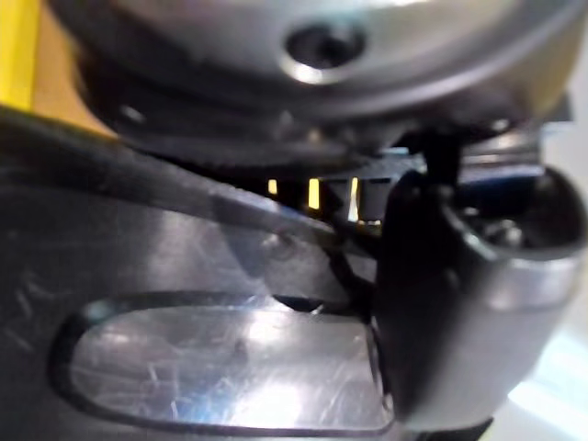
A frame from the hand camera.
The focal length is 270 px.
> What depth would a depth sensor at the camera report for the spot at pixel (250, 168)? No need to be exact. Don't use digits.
Six centimetres.
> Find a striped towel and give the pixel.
Not in this picture.
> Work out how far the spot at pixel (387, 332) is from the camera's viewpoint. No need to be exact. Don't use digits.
Seven centimetres.
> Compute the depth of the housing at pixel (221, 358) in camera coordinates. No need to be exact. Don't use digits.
Seven centimetres.
